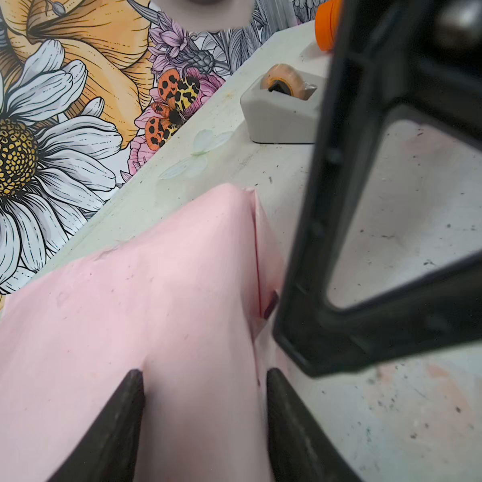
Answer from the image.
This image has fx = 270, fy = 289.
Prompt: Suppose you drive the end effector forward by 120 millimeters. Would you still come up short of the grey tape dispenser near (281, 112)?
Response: Yes

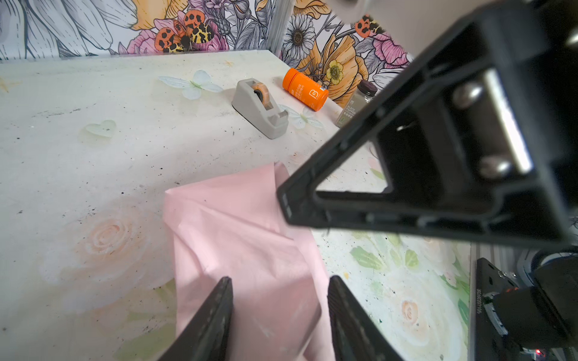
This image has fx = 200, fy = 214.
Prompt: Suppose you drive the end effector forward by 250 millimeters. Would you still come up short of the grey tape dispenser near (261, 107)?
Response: Yes

